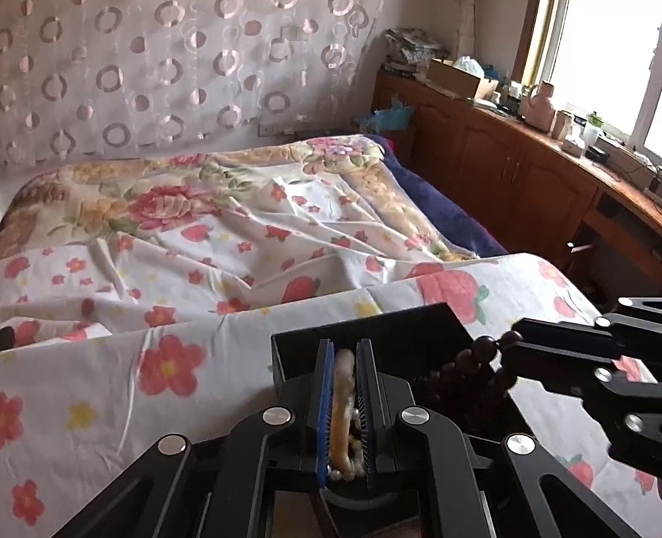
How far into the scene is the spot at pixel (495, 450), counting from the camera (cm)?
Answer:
6.9 centimetres.
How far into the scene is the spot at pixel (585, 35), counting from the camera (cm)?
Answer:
108.1 centimetres.
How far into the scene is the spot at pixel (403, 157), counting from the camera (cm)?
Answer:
179.6 centimetres.
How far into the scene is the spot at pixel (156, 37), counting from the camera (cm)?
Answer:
123.6 centimetres.
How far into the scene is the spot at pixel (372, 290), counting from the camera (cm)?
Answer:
31.8 centimetres.
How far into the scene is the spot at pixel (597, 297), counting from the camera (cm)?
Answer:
121.1 centimetres.
